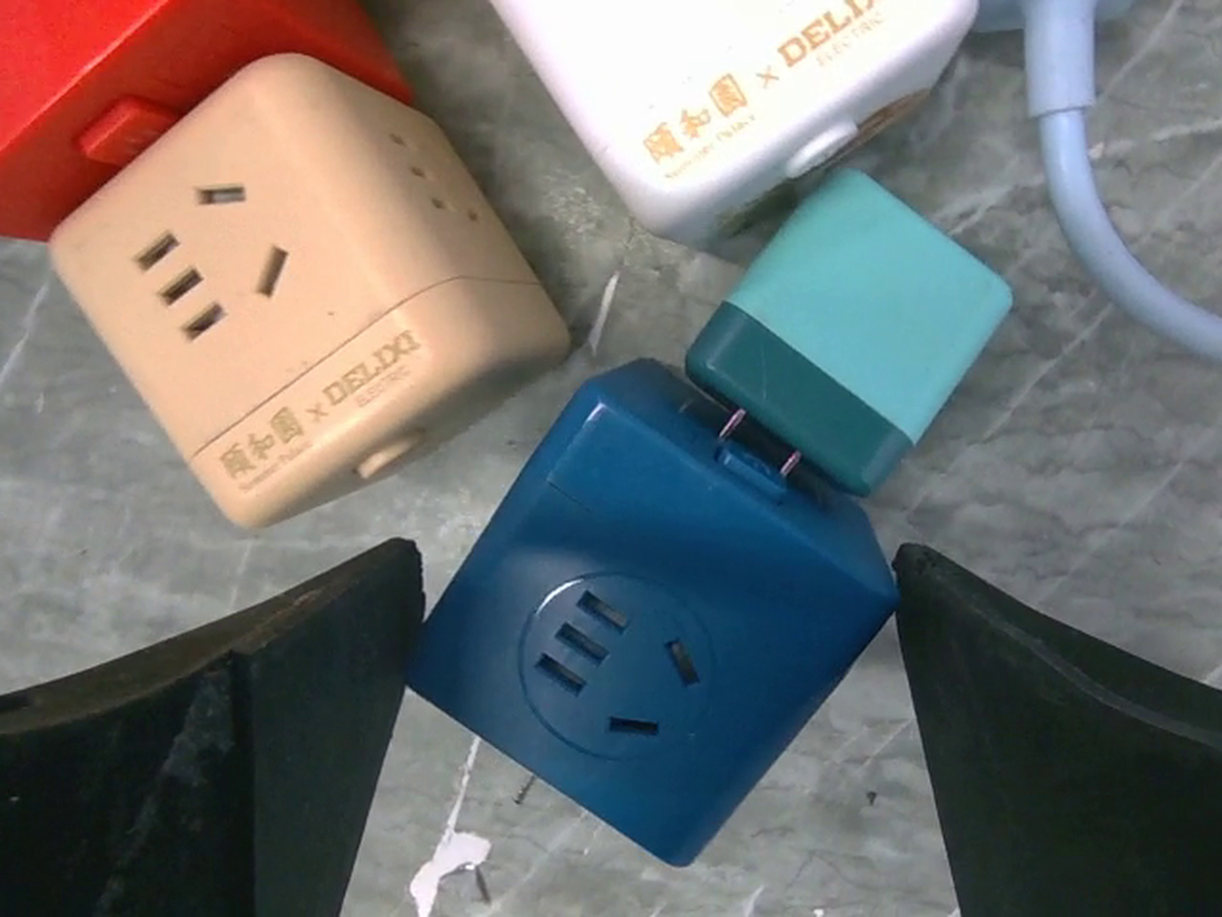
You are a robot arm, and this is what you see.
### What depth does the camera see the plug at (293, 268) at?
around 4.9 inches

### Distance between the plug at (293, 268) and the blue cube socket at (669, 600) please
around 3.0 inches

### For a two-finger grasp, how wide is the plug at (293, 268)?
around 2.7 inches

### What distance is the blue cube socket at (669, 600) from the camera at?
around 4.9 inches

